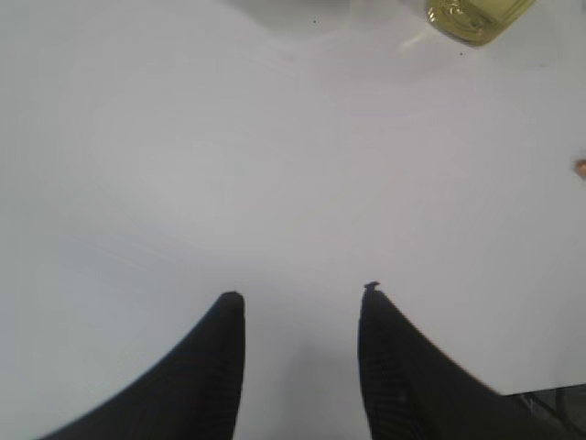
Pointing the fingers straight at the bottle calls for a shift of 12.9 centimeters to the right and 7.8 centimeters up.
The camera's distance to the bottle comes out to 33.5 centimeters.
